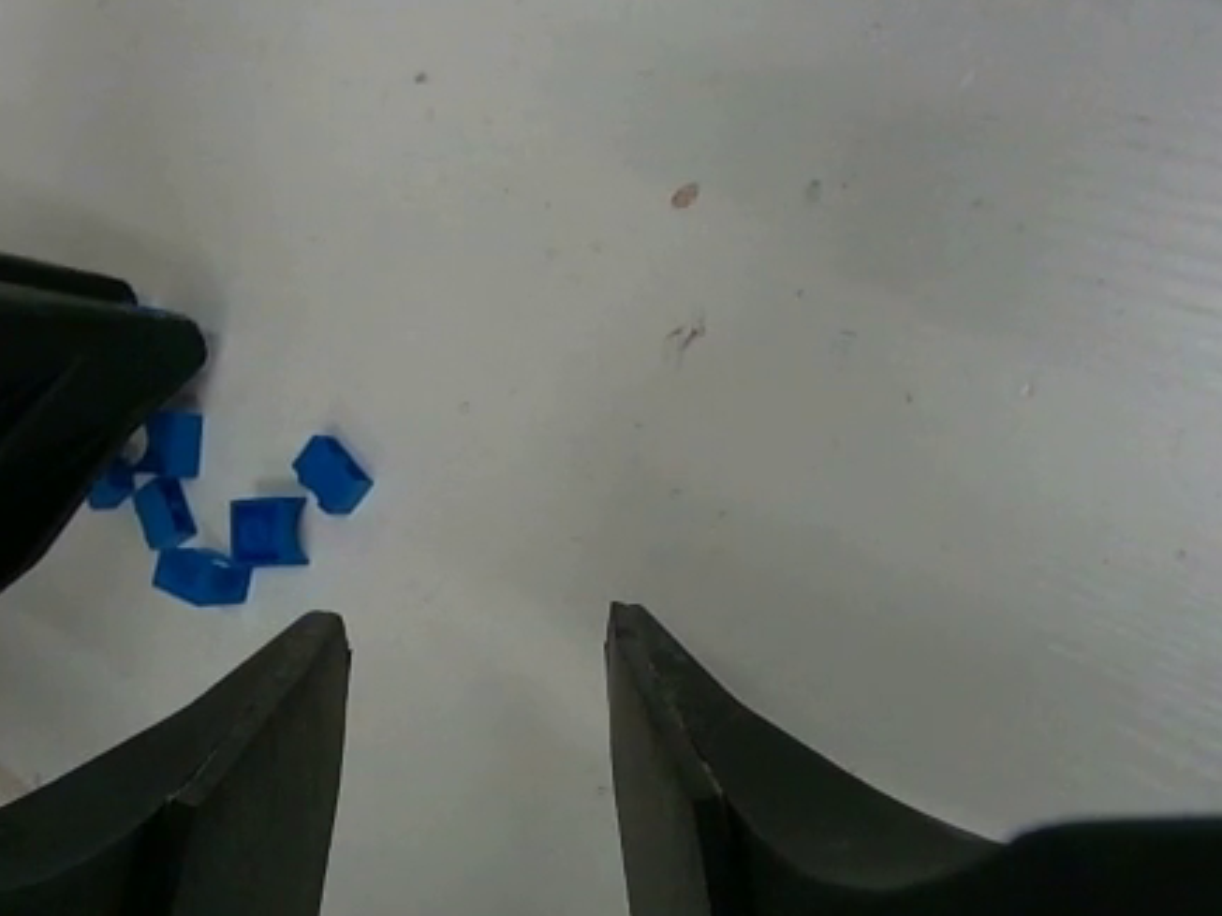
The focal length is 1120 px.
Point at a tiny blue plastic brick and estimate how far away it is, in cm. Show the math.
Position in the image: (330, 473)
Edge pixels: (304, 449), (358, 503)
Apparent size = √((358 − 304)² + (503 − 449)²) = 76 px
True size ≈ 1.8 cm
Distance from the camera = focal length × true size ÷ apparent size = 1120 × 1.8 ÷ 76 = 26.5 cm
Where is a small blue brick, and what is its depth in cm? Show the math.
Position in the image: (161, 507)
Edge pixels: (154, 480), (176, 547)
Apparent size = √((176 − 154)² + (547 − 480)²) = 71 px
True size ≈ 1.7 cm
Distance from the camera = focal length × true size ÷ apparent size = 1120 × 1.7 ÷ 71 = 26.8 cm
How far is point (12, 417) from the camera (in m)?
0.221
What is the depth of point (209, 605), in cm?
25.5
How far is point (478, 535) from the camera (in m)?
0.233
